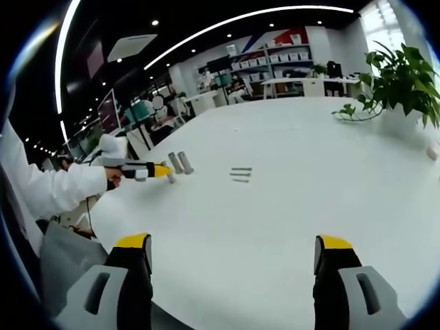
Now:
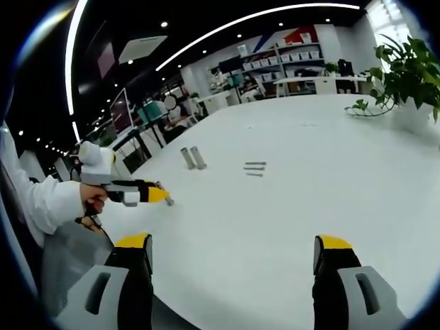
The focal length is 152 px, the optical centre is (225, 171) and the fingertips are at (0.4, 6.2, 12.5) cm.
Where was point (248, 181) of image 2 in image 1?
[235, 187]
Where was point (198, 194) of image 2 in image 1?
[186, 199]
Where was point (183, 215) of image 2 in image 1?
[172, 221]
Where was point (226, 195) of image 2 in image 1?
[213, 201]
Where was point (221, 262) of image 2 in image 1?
[211, 266]
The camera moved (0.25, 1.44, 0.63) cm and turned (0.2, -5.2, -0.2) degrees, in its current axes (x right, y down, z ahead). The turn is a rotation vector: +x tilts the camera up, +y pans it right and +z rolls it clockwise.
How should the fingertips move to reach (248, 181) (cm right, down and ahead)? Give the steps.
Match in image 1: (235, 187)
Lens distortion: small
With the camera's turn undone = (235, 187) rotated by (-0.2, 5.2, 0.2) degrees = (249, 188)
Disparity in y = 188 - 181 = 7 px, too small to triangulate
Depth ≈ 30.7 cm
Right of the camera = (x - centre x) * depth / focal length = (248 - 225) * 30.7 / 152 = 4.6 cm
Down from the camera = (y - centre y) * depth / focal length = (181 - 171) * 30.7 / 152 = 2.0 cm
From the fingertips = (right, down, depth) - fingertips = (4.6, 2.0, 30.7) - (0.4, 6.2, 12.5) = (4.2, -4.2, 18.2) cm
Would closing now pinch that exact spot? no
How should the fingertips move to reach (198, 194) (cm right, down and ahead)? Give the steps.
Match in image 1: (186, 199)
Lens distortion: small
With the camera's turn undone = (186, 199) rotated by (-0.2, 5.2, 0.2) degrees = (200, 199)
Disparity in y = 199 - 194 = 5 px, too small to triangulate
Depth ≈ 32.8 cm
Right of the camera = (x - centre x) * depth / focal length = (198 - 225) * 32.8 / 152 = -5.8 cm
Down from the camera = (y - centre y) * depth / focal length = (194 - 171) * 32.8 / 152 = 5.0 cm
From the fingertips = (right, down, depth) - fingertips = (-5.8, 5.0, 32.8) - (0.4, 6.2, 12.5) = (-6.2, -1.2, 20.3) cm
Would closing now pinch that exact spot? no
